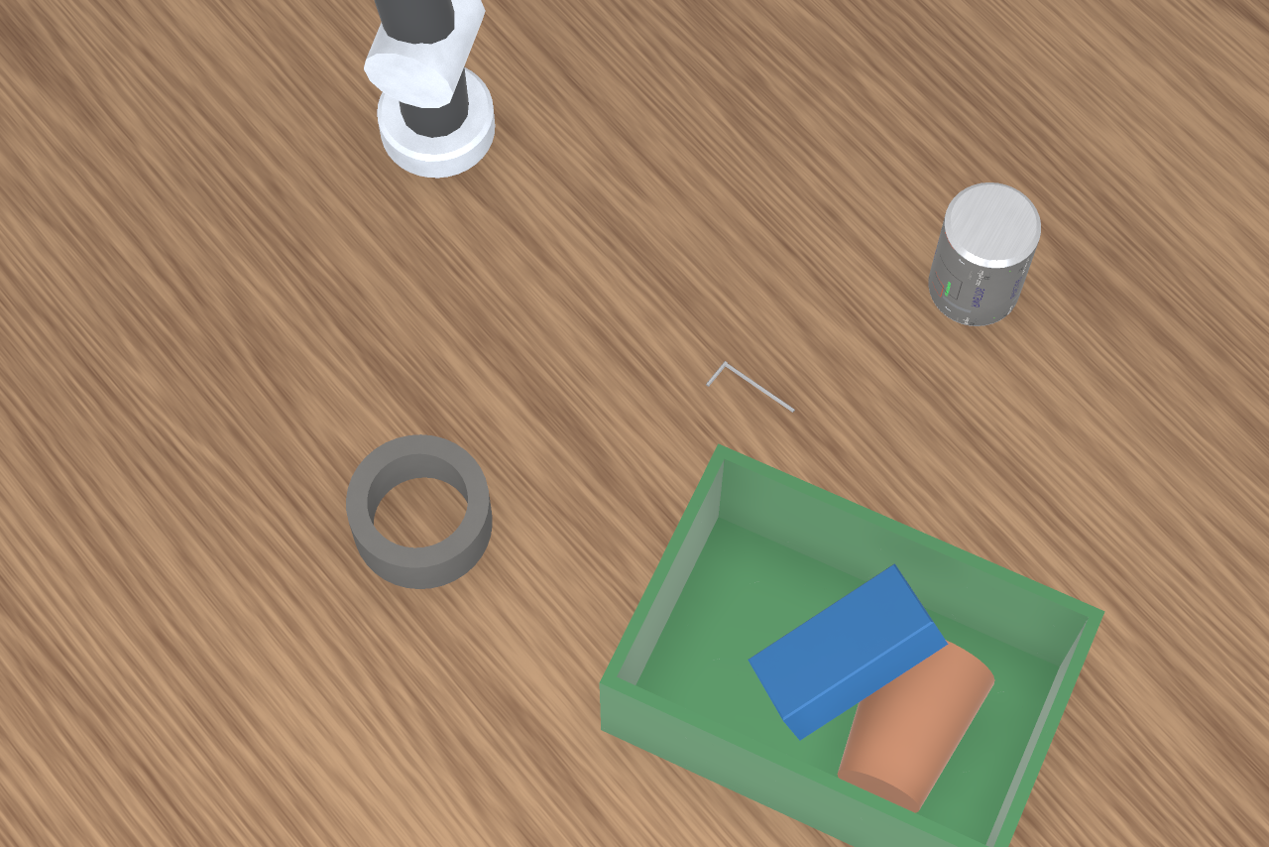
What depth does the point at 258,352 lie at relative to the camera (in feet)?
5.991

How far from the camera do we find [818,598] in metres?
1.743

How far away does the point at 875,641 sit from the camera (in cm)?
160.9

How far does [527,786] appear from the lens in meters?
1.687

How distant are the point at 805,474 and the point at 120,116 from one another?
2.126 feet

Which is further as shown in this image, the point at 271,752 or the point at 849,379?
the point at 849,379

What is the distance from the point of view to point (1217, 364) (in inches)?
71.86

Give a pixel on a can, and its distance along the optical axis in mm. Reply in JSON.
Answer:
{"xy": [983, 253], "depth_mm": 1740}

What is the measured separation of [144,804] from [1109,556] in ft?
2.463

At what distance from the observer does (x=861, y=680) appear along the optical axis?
161.2 cm

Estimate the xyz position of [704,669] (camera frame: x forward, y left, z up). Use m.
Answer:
(1.720, -0.052, -0.185)

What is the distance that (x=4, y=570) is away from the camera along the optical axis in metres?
1.752

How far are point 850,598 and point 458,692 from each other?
1.005ft

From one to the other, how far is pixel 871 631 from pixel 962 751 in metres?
0.147

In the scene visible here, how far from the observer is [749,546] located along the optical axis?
5.771 ft

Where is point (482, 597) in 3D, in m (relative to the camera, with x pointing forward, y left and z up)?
(1.745, 0.116, -0.133)

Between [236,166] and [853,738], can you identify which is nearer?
[853,738]

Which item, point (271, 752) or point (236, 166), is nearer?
point (271, 752)
